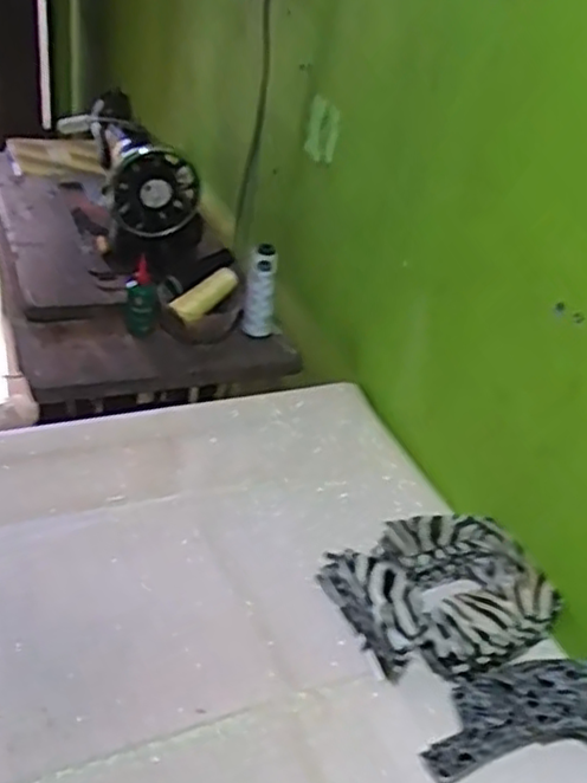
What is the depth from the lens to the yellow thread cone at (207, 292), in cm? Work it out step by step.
Opposite edges: (177, 316), (237, 275)
Actual size parallel to the image plane ≈ 10.5 cm
Size in pixels = sqrt((237 - 177)^2 + (316 - 275)^2) = 73 px
Focal length ≈ 800 px
Depth = focal length * actual size / size in pixels = 800 * 10.5 / 73 = 115.1 cm
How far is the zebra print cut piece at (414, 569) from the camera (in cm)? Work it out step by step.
Opposite edges: (325, 594), (559, 594)
Actual size parallel to the image plane ≈ 22.8 cm
Size in pixels = 559 - 325 = 234 px
Depth = focal length * actual size / size in pixels = 800 * 22.8 / 234 = 77.9 cm
